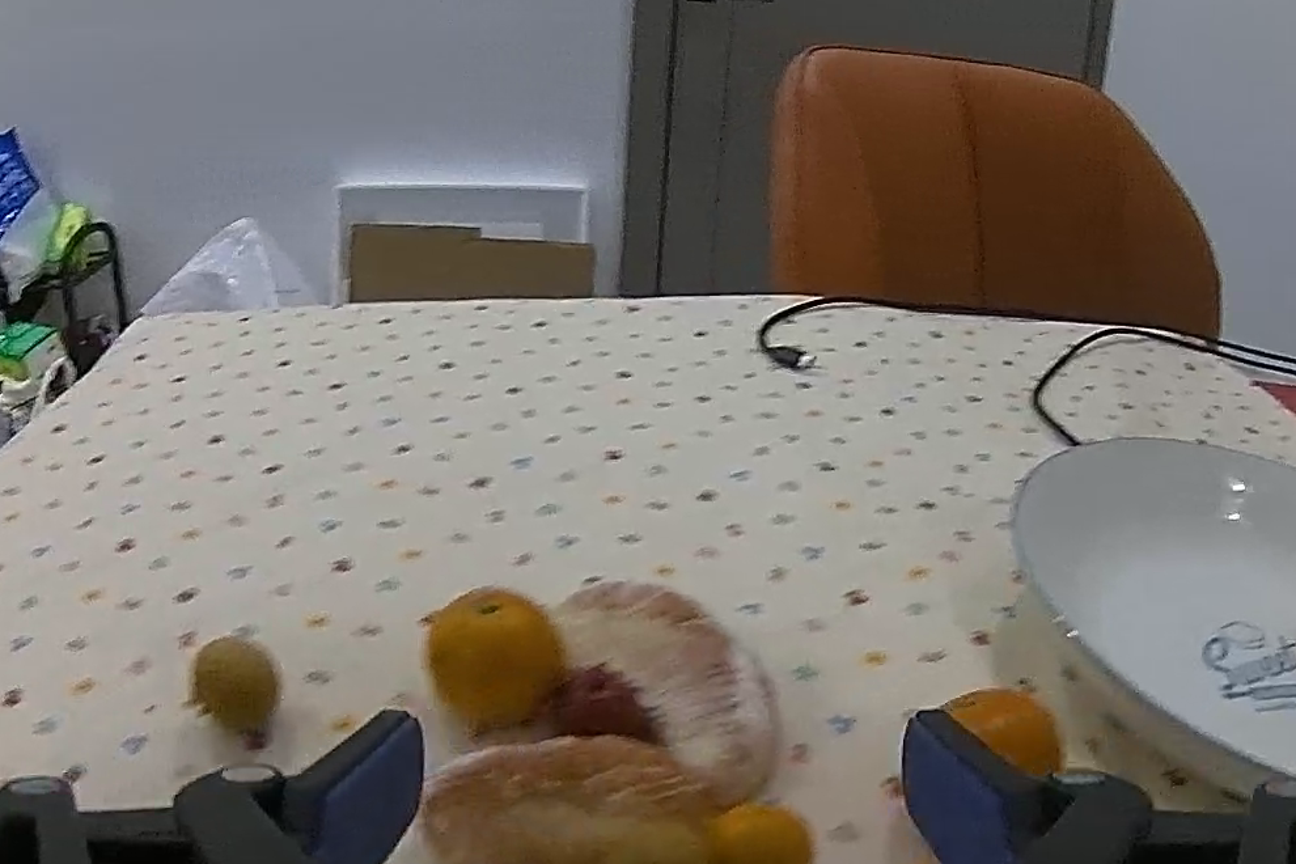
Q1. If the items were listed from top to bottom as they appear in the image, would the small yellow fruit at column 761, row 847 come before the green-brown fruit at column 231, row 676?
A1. no

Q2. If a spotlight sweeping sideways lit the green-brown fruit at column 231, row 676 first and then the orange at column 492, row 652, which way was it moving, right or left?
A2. right

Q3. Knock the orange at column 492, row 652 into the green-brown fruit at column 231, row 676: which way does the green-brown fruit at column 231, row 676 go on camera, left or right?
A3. left

